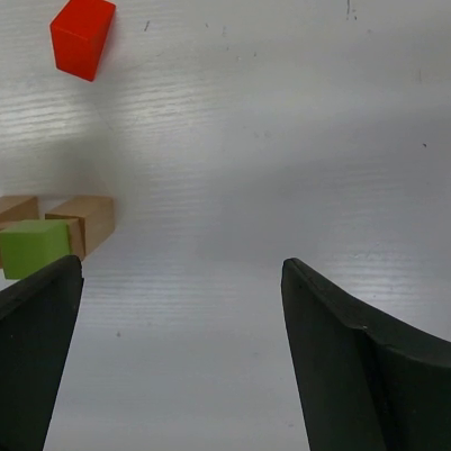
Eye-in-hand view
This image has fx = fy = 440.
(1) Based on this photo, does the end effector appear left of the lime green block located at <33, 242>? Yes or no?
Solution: no
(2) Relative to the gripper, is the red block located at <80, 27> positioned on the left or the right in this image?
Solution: left
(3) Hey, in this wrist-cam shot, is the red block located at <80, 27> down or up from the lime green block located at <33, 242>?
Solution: up
